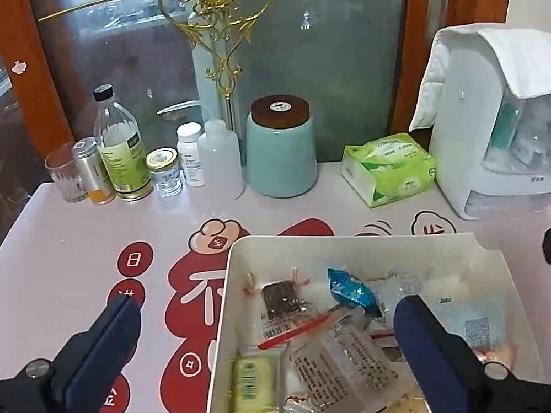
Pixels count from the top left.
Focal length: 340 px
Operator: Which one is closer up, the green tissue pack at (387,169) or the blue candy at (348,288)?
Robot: Closer: the blue candy
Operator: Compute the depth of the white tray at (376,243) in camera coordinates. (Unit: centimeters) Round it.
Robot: I'd say 35 centimeters.
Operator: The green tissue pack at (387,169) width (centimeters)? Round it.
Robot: 10 centimeters
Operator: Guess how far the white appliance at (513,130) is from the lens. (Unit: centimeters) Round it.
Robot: 37 centimeters from the camera.
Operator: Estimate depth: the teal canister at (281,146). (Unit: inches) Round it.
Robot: I'd estimate 18 inches.
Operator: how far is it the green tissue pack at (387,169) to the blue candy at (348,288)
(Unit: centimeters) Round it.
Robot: Roughly 20 centimeters in a straight line.
